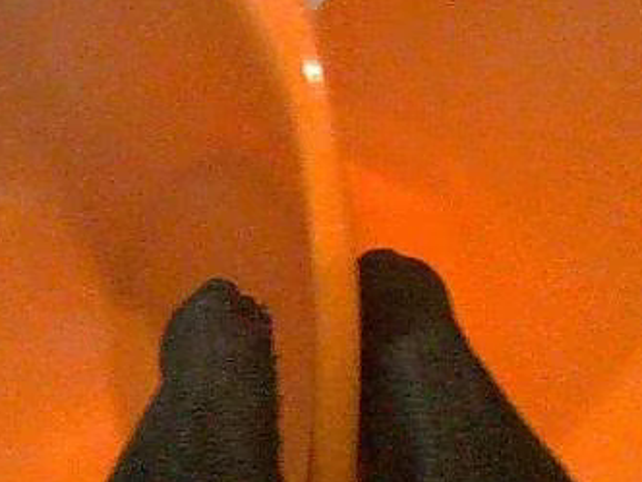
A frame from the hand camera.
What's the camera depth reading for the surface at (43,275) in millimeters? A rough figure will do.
205mm
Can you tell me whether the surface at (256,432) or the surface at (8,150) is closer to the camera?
the surface at (256,432)
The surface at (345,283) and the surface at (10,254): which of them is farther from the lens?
the surface at (10,254)
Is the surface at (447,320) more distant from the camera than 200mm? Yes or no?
no
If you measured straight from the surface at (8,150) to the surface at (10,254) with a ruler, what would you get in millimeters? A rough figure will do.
30mm
